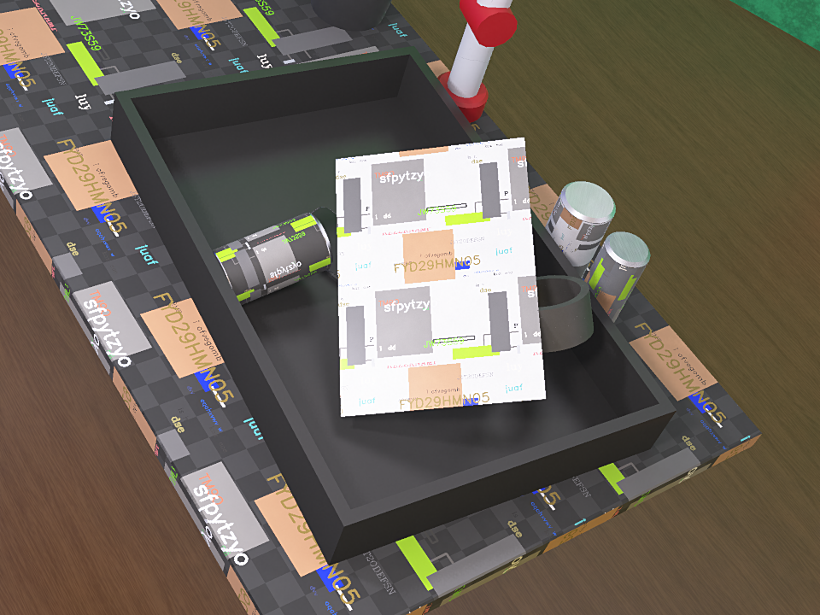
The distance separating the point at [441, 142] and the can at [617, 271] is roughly 0.33m.
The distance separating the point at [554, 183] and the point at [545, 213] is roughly 1.48m.
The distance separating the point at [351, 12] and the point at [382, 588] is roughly 0.84m.
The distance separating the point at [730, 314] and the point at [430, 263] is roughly 1.73m.
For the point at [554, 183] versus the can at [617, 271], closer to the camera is the can at [617, 271].
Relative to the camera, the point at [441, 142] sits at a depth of 1.61m.
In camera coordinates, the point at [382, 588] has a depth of 1.22m.
